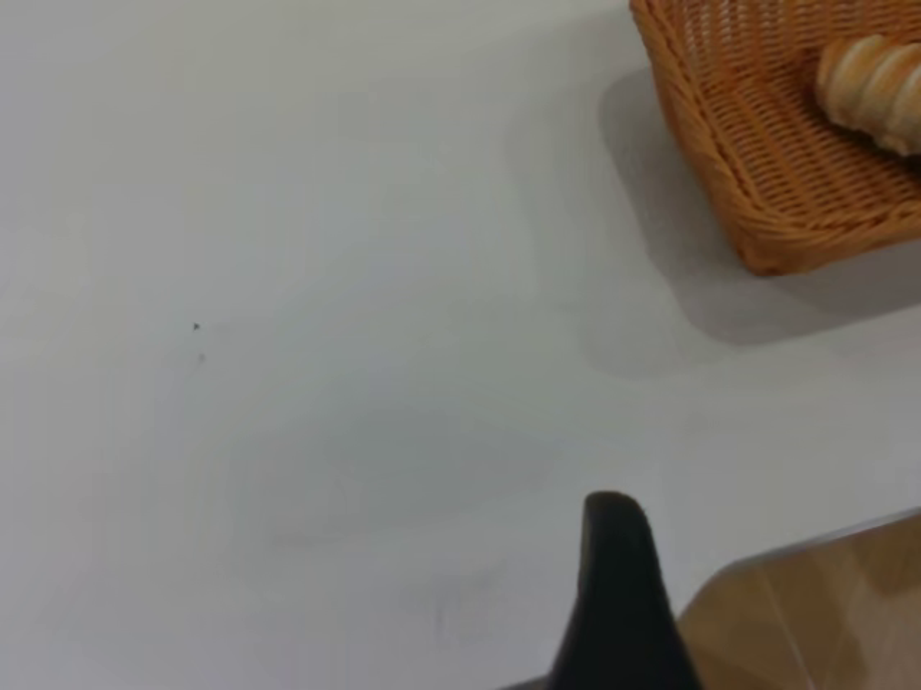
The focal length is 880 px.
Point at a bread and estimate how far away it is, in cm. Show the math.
Pixel: (869, 86)
Edge pixels: (867, 36), (867, 134)
Size in pixels = 134 − 36 = 98 px
True size ≈ 5.2 cm
Depth = focal length × true size / size in pixels = 880 × 5.2 / 98 = 46.7 cm
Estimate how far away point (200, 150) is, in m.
0.541
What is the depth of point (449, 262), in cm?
49.7
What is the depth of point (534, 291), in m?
0.486
